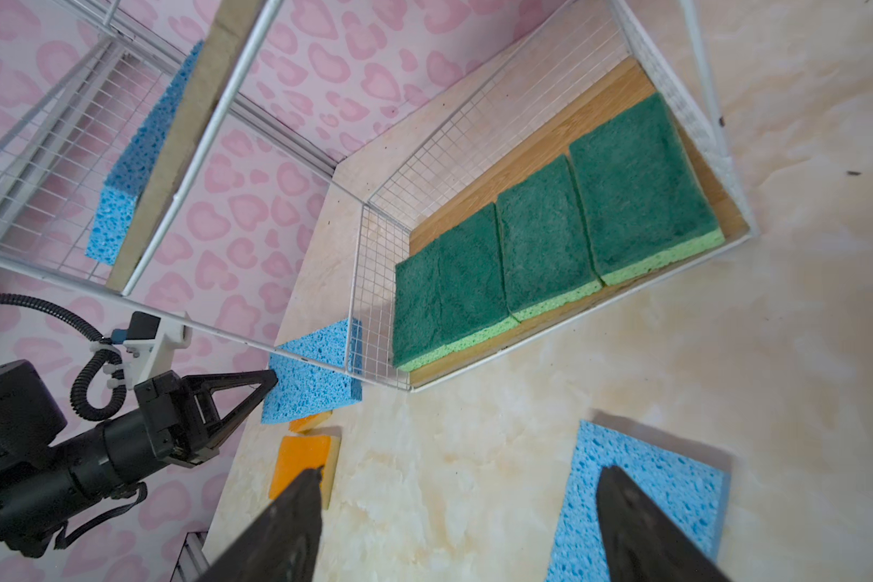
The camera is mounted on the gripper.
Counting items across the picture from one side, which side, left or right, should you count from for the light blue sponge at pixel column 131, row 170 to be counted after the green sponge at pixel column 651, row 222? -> Right
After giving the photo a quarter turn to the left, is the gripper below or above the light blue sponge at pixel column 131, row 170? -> Above
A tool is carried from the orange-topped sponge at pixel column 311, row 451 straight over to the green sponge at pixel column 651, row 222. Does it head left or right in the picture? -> Right
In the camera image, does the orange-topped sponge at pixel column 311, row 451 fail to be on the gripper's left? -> No
